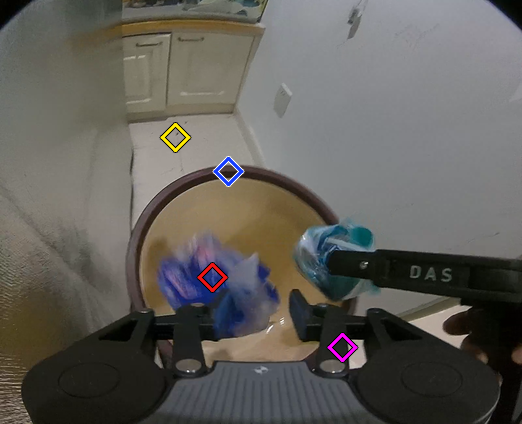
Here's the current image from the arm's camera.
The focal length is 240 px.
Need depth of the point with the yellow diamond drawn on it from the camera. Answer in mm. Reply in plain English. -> That's 970 millimeters.
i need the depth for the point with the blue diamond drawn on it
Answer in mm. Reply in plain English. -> I'd say 284 millimeters.
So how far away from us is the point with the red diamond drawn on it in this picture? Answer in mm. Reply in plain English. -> Approximately 152 millimeters.
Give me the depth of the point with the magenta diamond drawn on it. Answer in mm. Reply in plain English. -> 69 millimeters or so.
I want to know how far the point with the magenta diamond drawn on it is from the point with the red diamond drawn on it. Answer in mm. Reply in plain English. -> Best guess: 101 millimeters.
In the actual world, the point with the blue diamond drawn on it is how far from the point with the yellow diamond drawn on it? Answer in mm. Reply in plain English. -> Around 847 millimeters, point to point.
